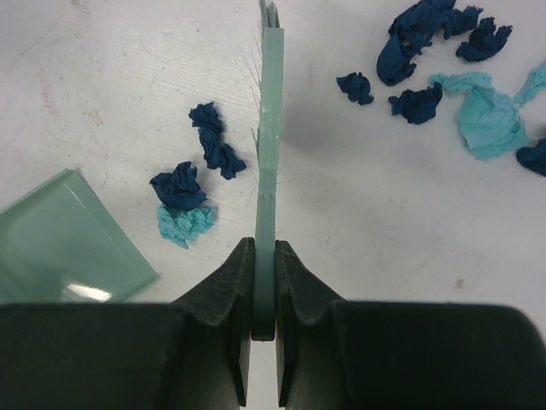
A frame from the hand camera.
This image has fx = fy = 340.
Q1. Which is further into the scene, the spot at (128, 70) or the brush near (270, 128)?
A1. the spot at (128, 70)

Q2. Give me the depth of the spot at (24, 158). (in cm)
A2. 33.0 centimetres

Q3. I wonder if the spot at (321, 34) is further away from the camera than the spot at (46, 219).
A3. no

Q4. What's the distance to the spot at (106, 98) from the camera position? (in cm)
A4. 31.2 centimetres

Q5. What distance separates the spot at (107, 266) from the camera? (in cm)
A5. 35.6 centimetres

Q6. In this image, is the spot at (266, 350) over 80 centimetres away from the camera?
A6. no

